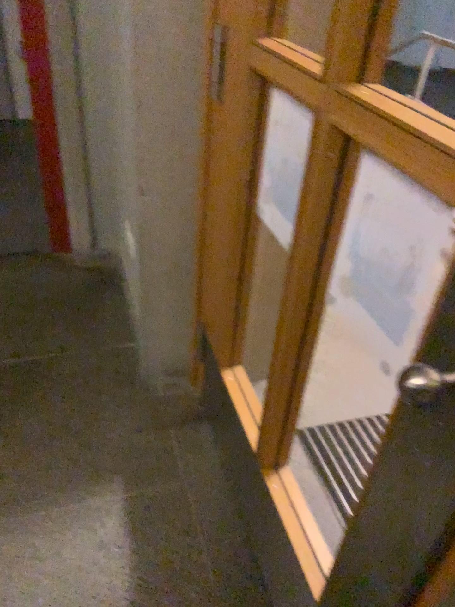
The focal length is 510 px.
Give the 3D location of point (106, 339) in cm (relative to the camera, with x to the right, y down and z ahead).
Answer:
(-50, 17, 211)

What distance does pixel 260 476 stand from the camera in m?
1.28

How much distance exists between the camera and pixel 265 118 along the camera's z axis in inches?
43.1

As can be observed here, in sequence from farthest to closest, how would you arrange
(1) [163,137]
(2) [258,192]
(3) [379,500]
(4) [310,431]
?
(4) [310,431]
(1) [163,137]
(2) [258,192]
(3) [379,500]

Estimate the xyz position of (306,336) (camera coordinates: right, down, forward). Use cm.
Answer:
(16, 8, 104)

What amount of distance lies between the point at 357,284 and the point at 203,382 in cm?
100

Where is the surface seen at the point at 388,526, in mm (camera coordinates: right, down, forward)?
(221, 312, 692)

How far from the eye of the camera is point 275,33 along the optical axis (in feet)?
3.34

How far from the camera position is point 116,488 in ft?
5.06

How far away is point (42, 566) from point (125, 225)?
4.25 ft

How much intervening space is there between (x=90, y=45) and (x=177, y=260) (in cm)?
106

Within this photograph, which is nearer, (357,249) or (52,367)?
(357,249)

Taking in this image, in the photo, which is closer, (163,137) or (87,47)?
(163,137)

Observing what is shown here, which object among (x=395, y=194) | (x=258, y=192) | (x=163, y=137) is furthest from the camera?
(x=163, y=137)

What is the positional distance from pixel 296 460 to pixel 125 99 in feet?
4.93

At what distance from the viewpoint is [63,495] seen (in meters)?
1.51

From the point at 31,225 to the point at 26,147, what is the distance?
1.21m

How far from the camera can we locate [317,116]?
79cm

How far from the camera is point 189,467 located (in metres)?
1.63

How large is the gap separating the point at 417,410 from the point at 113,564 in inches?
42.3

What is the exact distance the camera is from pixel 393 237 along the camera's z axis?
707mm

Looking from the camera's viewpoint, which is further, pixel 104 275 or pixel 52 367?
pixel 104 275

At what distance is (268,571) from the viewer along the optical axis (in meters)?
1.35
